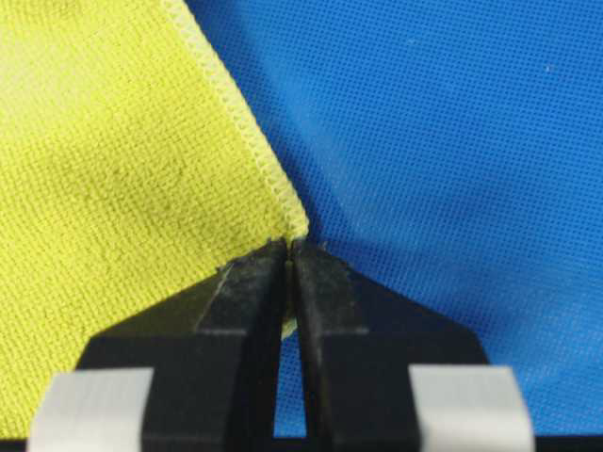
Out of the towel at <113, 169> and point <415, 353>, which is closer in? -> point <415, 353>
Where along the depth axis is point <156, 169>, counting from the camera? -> ~15.0 cm
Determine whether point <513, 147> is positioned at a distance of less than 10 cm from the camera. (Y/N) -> N
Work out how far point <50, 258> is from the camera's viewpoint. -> ~14.9 cm
